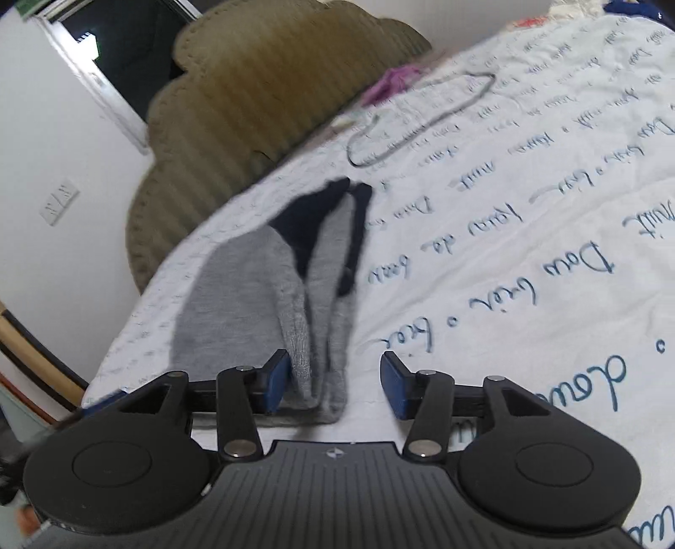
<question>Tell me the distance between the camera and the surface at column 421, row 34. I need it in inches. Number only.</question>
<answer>59.5</answer>
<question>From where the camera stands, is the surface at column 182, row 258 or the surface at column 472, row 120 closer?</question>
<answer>surface at column 472, row 120</answer>
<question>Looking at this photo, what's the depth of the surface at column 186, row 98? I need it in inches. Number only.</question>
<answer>36.8</answer>
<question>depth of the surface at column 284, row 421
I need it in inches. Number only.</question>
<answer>6.7</answer>
